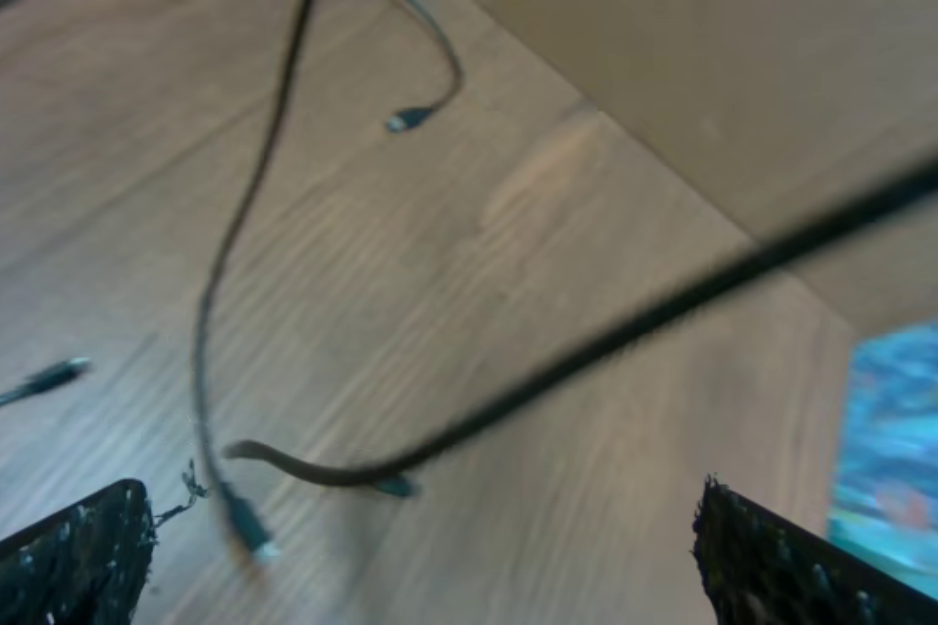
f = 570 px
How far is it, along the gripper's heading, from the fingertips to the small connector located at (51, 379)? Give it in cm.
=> 20.5
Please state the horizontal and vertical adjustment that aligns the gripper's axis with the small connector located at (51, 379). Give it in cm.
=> left by 22.3; down by 10.6
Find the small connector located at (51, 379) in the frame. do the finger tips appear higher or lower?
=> lower
